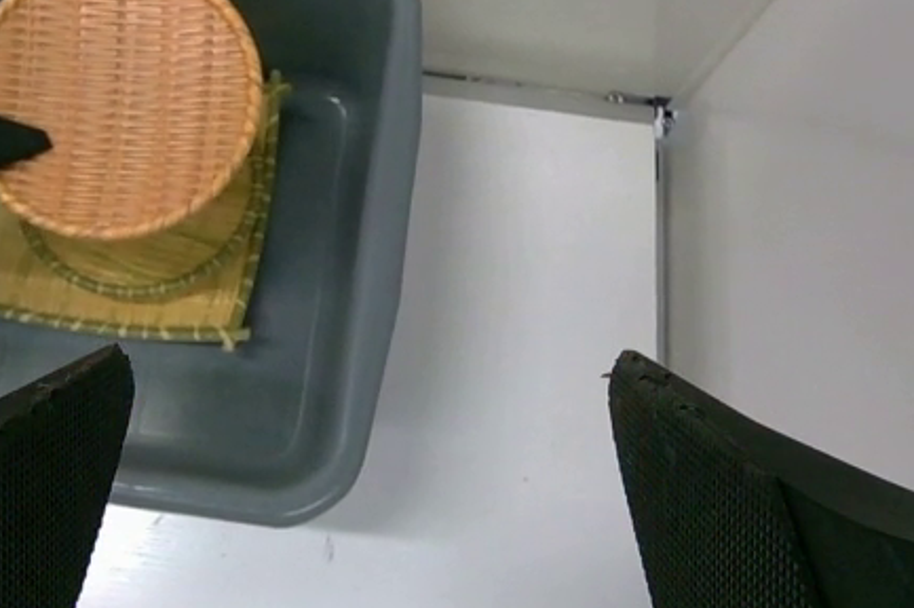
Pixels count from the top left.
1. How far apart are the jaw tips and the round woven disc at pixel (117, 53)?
That's about 422 mm.
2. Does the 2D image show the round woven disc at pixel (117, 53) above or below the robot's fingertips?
In the 2D image, the round woven disc at pixel (117, 53) is above the robot's fingertips.
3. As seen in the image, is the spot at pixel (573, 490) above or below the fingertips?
In the image, the spot at pixel (573, 490) is below the fingertips.
